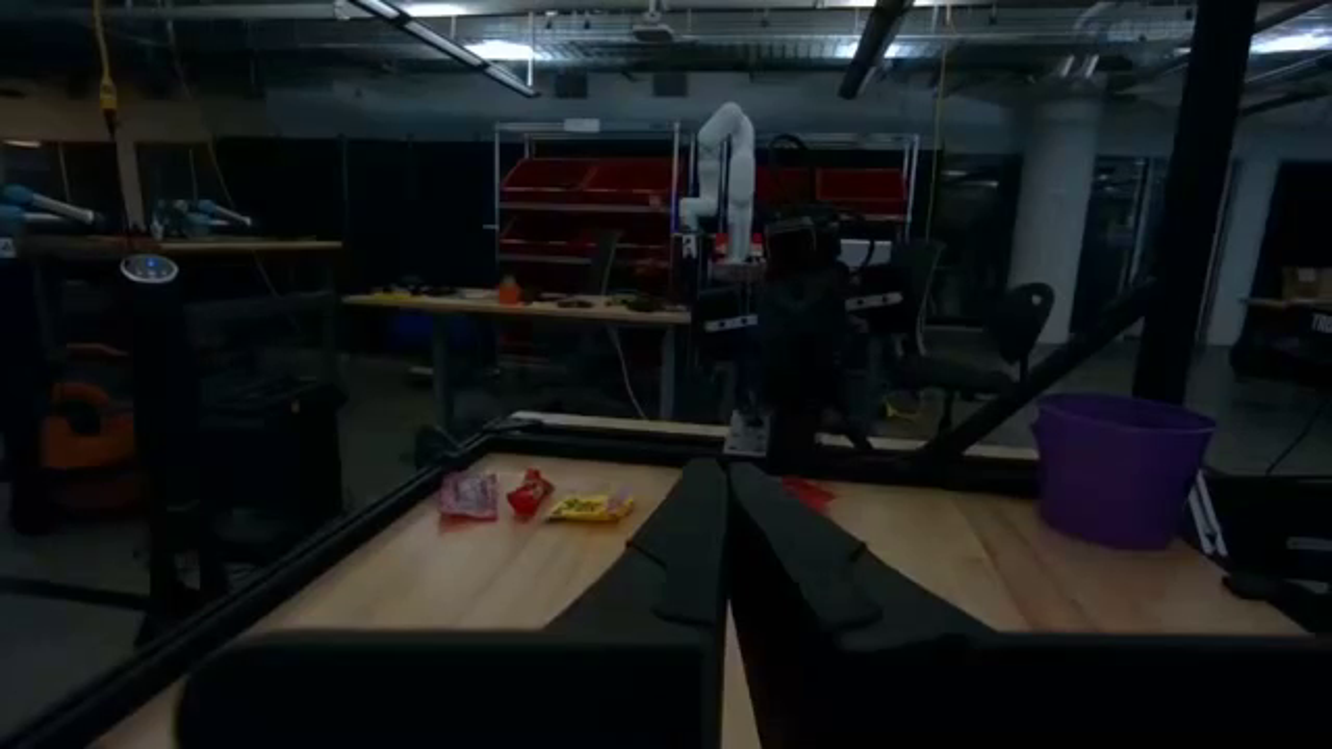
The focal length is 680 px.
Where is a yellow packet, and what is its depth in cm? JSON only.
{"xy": [585, 508], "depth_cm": 64.3}
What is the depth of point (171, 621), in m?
1.850
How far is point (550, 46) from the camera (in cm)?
466.7
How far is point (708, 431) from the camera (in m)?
0.905
